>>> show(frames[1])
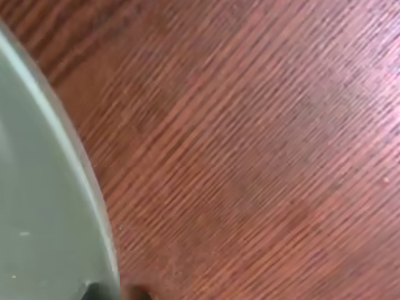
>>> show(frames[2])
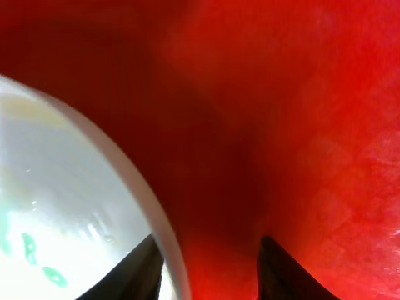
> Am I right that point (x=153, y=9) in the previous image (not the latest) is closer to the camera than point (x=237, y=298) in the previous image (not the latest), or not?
Yes.
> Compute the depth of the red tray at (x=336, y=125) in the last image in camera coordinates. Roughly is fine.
0.08 meters.
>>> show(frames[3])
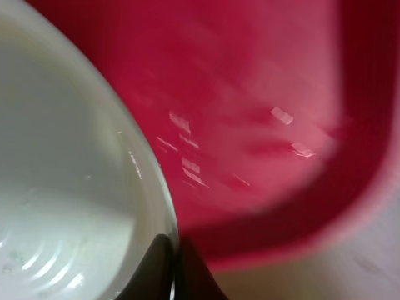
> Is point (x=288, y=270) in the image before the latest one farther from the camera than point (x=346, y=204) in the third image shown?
No.
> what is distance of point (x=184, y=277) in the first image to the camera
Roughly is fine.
0.15 meters.
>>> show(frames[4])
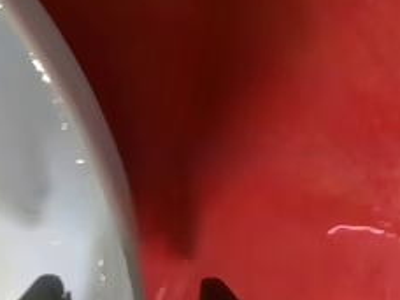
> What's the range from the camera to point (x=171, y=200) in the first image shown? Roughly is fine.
0.14 meters.
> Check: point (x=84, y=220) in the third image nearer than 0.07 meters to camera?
No.
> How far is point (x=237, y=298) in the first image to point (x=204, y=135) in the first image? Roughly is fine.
0.06 meters.
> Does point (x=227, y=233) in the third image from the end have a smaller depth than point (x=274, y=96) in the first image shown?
Yes.
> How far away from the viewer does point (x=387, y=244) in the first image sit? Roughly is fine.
0.15 meters.
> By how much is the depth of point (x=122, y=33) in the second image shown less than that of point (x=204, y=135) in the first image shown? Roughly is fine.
0.03 meters.
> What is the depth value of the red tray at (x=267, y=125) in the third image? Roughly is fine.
0.10 meters.
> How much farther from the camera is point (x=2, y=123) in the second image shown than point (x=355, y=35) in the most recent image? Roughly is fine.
0.04 meters.
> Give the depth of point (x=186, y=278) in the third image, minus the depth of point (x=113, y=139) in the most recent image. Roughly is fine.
-0.04 meters.
